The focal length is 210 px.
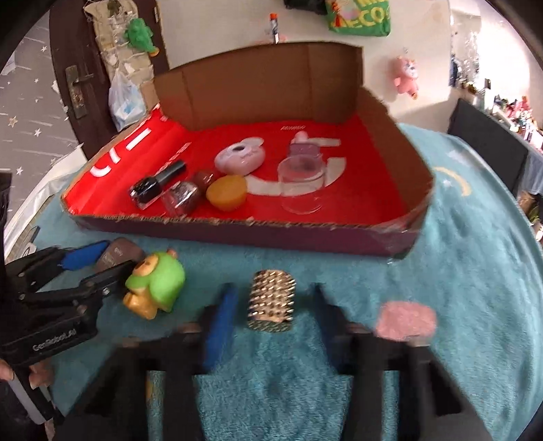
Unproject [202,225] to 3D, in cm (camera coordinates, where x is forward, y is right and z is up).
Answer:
(12.4, -4.2, -0.3)

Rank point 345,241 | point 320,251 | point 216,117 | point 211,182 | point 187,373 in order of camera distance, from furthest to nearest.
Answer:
point 216,117, point 211,182, point 320,251, point 345,241, point 187,373

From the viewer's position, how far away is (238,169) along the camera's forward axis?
8.00 inches

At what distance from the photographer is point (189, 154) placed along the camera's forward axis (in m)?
0.28

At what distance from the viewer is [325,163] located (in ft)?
0.73

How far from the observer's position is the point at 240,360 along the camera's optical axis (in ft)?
0.33

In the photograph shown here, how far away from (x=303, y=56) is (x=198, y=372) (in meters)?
0.35

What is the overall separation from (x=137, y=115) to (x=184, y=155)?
766 millimetres

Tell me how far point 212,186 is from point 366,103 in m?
0.20

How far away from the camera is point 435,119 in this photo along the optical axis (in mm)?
921

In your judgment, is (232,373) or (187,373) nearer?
(187,373)

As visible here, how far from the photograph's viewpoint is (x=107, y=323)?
11.5 cm

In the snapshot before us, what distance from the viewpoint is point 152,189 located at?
0.20m

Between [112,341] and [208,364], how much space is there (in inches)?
4.33

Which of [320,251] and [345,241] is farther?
[320,251]

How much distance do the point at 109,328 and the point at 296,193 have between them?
0.20 m

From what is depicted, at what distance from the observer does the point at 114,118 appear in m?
0.67

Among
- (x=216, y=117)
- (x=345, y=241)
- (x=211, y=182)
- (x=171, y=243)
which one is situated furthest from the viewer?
(x=216, y=117)

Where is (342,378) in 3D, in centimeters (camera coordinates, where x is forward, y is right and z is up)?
(8.5, 3.8, -8.4)

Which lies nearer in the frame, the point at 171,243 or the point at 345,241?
the point at 345,241

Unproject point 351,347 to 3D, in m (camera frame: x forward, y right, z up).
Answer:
(0.065, 0.030, -0.048)

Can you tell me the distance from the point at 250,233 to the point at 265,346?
0.07 m

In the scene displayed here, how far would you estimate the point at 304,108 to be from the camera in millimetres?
297
